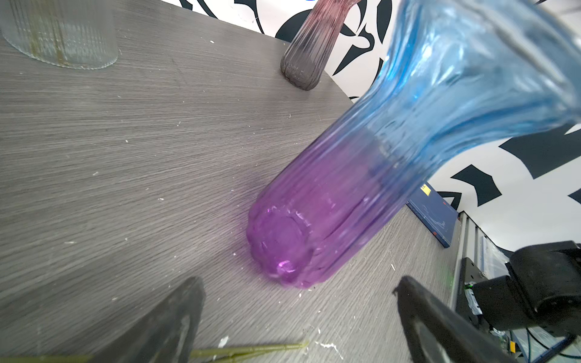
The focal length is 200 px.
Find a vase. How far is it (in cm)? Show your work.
Position in the image: (303, 62)
Edges: (299, 29), (333, 46)
Size in pixels = √((333 - 299)² + (46 - 29)²) = 38 px
Actual size ≈ 8.2 cm
Distance from the camera = focal length · actual size / size in pixels = 200 · 8.2 / 38 = 43.2 cm
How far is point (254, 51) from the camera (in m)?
0.490
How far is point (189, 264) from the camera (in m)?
0.171
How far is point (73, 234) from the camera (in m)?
0.146
